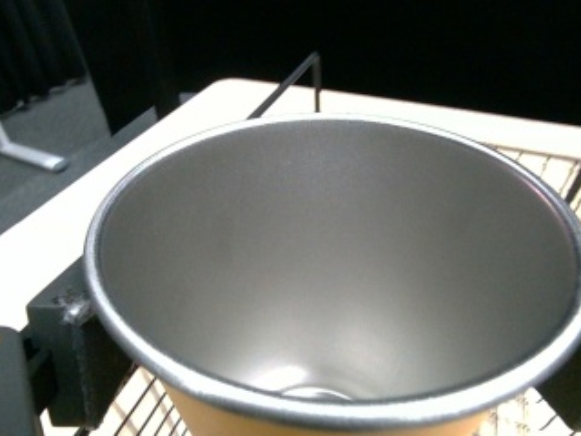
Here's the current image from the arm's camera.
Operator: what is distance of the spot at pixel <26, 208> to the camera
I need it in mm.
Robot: 1434 millimeters
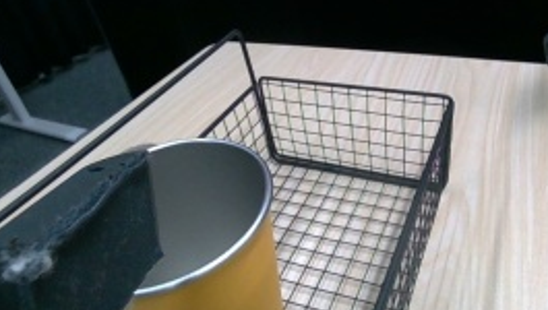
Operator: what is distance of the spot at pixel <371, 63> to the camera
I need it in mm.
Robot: 496 millimeters
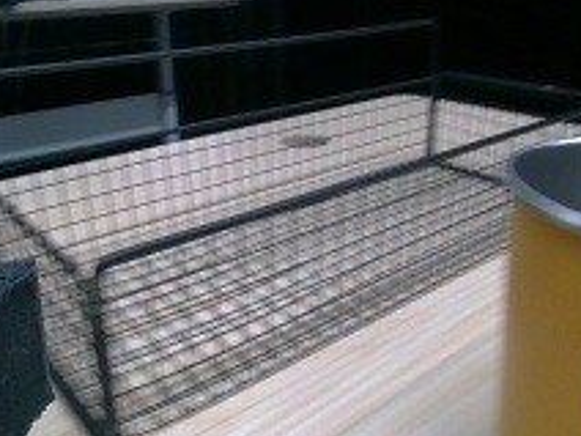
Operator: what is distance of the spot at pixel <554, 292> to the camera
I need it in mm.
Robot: 145 millimeters
